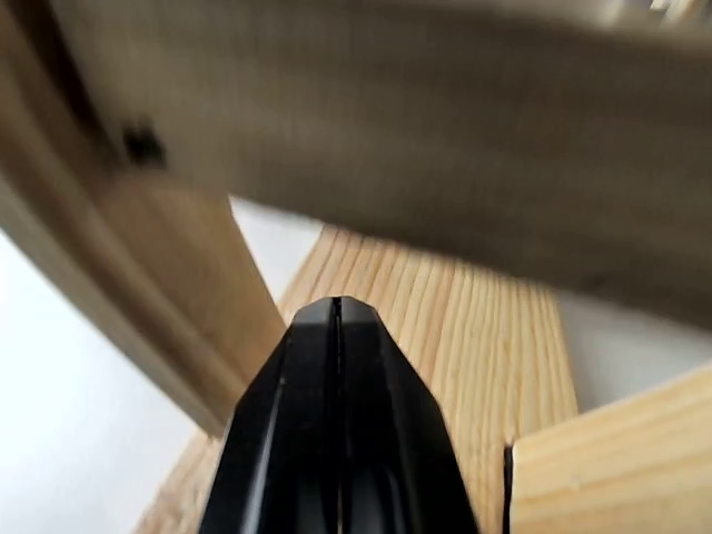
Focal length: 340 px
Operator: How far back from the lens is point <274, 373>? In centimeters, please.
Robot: 6.8cm.
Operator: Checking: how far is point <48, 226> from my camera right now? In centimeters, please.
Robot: 6.3cm.
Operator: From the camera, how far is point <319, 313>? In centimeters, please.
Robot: 8.1cm.
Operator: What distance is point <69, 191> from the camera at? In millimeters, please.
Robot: 64mm.
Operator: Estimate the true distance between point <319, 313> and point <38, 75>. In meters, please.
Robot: 0.068m.
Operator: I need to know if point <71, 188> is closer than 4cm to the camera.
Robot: No.
